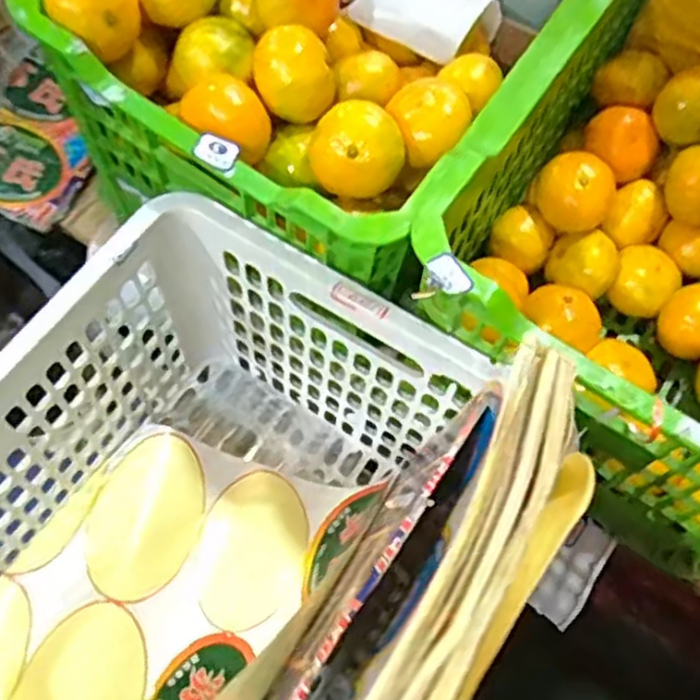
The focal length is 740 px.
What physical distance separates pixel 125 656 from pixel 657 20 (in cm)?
66.1

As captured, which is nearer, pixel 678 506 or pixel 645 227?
pixel 678 506

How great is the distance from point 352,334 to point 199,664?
0.284 metres

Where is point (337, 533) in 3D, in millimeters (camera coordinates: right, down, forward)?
(-11, 160, 641)

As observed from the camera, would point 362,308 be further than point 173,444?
No

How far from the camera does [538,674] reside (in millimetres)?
1239

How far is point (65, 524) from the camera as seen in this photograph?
60.7 centimetres

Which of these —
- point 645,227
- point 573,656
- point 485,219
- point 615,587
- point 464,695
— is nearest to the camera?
point 464,695

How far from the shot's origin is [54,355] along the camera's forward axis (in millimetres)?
495

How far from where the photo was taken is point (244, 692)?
1.480ft

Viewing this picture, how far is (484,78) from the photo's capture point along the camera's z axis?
1.787 feet

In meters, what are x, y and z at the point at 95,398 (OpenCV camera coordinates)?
(-0.199, 0.038, 0.576)

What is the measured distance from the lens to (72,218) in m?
0.705

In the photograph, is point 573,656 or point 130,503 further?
point 573,656

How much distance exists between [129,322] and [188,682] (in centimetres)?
27.7

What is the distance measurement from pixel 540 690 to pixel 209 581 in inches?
33.19

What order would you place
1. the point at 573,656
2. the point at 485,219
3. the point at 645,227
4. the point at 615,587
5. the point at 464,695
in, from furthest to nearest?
the point at 573,656
the point at 615,587
the point at 645,227
the point at 485,219
the point at 464,695

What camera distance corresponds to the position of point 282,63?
1.627 ft

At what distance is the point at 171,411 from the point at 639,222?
462 millimetres

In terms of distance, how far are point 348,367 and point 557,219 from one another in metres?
0.214

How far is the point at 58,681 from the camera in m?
0.542

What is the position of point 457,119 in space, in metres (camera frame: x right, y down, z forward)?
(0.075, -0.161, 0.516)

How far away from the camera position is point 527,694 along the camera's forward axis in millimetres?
1221
